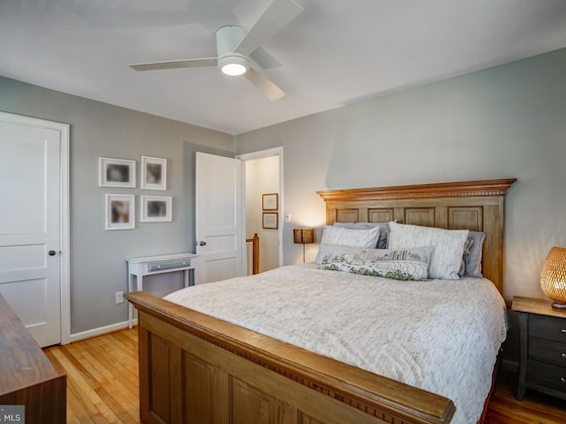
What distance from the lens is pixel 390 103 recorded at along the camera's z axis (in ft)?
10.6

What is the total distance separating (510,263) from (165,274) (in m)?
3.56

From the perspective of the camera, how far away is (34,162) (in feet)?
9.59

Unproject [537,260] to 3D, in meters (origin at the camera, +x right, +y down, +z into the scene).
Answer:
(1.97, 0.38, 2.50)

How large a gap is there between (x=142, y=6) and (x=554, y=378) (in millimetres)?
3462

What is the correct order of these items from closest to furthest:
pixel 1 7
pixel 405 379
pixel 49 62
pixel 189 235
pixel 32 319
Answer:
pixel 405 379, pixel 1 7, pixel 49 62, pixel 32 319, pixel 189 235

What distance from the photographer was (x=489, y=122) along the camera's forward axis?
2.69m

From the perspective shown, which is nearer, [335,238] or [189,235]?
[335,238]

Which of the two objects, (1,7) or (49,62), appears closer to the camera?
(1,7)

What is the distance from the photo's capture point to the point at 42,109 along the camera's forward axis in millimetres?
2969

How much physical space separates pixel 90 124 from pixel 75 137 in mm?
207

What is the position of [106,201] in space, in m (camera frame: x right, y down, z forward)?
(-1.89, -0.11, 3.38)

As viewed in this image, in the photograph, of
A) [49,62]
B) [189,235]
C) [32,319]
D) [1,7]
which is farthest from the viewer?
[189,235]

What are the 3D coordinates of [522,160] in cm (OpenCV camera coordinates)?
(190, -41, 255)

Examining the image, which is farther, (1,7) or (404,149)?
(404,149)

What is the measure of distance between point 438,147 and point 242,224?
2.72 meters

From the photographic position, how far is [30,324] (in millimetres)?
2894

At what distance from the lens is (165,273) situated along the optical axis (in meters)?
3.89

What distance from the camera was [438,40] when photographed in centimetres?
224

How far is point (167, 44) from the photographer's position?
2223mm

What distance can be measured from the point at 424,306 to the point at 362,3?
1.72 meters

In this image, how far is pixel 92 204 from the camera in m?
3.29

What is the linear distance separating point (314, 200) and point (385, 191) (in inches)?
36.2
